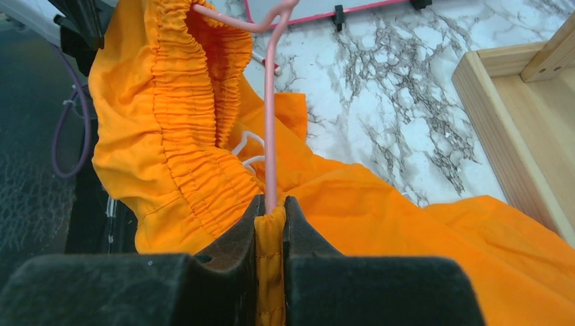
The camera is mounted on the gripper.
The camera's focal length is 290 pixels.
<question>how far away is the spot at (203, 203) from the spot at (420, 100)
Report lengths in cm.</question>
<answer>approx 38.2 cm</answer>
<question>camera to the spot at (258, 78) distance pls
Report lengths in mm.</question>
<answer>Depth: 497 mm.</answer>
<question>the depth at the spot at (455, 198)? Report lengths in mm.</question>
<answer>It's roughly 374 mm from the lens.</answer>
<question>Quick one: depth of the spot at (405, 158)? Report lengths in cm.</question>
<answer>It's roughly 40.6 cm from the lens.</answer>
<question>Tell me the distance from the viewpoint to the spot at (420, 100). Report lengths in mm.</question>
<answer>Roughly 447 mm.</answer>
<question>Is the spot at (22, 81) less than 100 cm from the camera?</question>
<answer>yes</answer>
